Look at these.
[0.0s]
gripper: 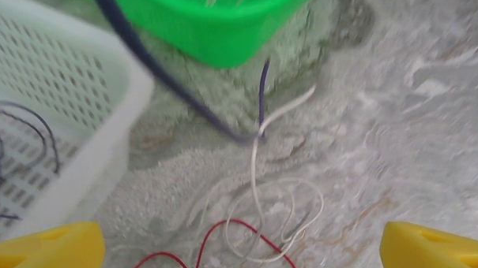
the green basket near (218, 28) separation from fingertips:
18.0 centimetres
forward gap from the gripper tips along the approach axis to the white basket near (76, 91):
14.5 centimetres
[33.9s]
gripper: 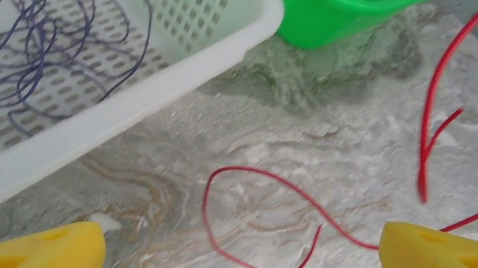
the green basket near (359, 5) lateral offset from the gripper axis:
right 9.6 centimetres
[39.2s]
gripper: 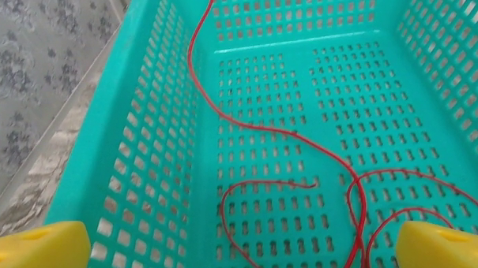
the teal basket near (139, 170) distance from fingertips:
9.5 centimetres
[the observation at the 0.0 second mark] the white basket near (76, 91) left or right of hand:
left
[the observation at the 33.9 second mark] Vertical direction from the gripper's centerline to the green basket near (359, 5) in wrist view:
up
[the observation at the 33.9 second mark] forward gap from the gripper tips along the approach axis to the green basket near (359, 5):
19.8 centimetres
